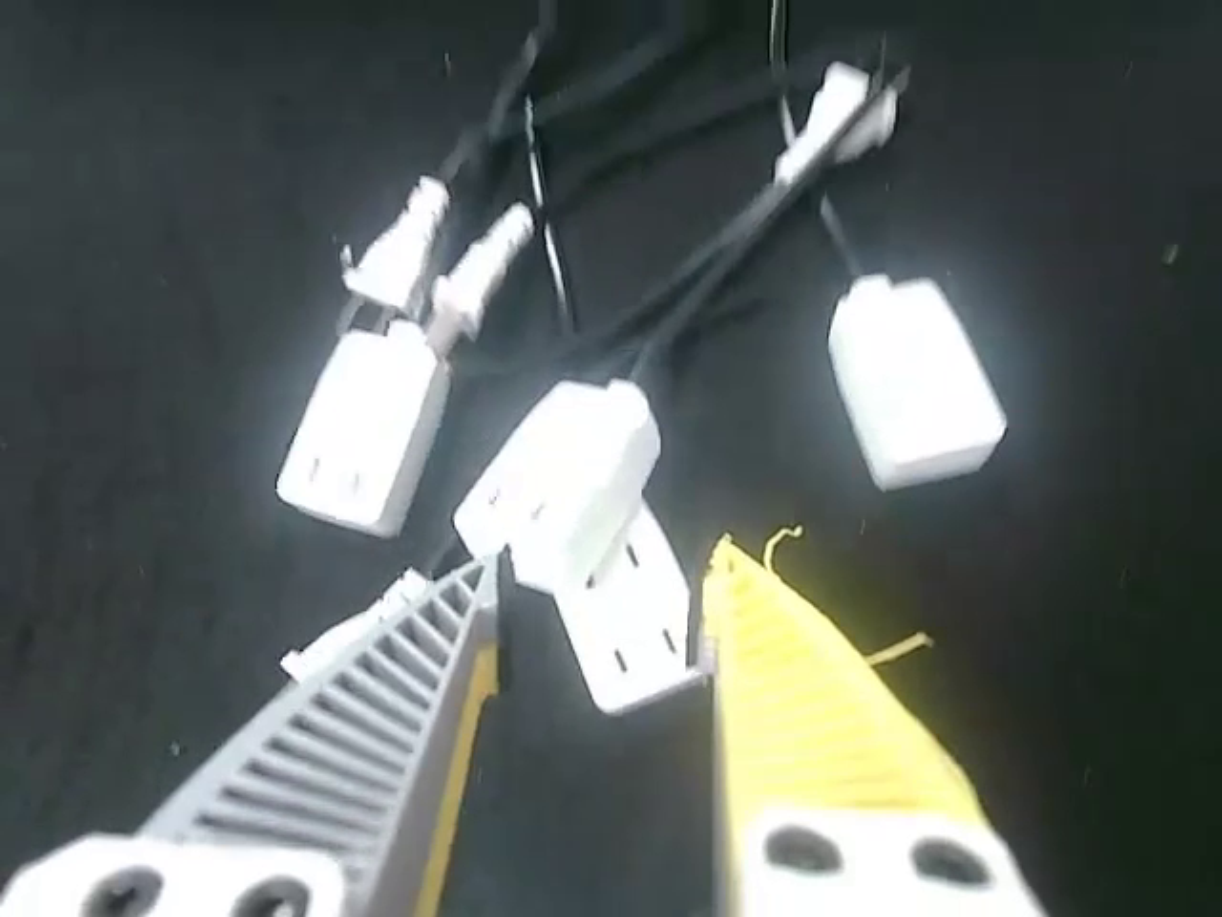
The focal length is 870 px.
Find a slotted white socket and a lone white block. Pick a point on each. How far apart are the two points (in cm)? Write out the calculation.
Slotted white socket: pixel (634, 619), depth ~ 20.4 cm
Lone white block: pixel (917, 383), depth ~ 22.0 cm
Difference in the image plane ~ 9.2 cm
Depth difference = 22.0 - 20.4 = 1.6 cm
Straight-line distance = sqrt(difference in the image plane**2 + depth difference**2) = sqrt(9.2**2 + 1.6**2) = 9.3 cm
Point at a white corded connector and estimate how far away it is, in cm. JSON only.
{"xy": [564, 480], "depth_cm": 20.1}
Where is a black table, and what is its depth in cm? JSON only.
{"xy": [155, 230], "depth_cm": 29.2}
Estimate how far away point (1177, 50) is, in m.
0.283
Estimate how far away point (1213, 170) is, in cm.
26.2
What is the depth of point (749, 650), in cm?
10.8
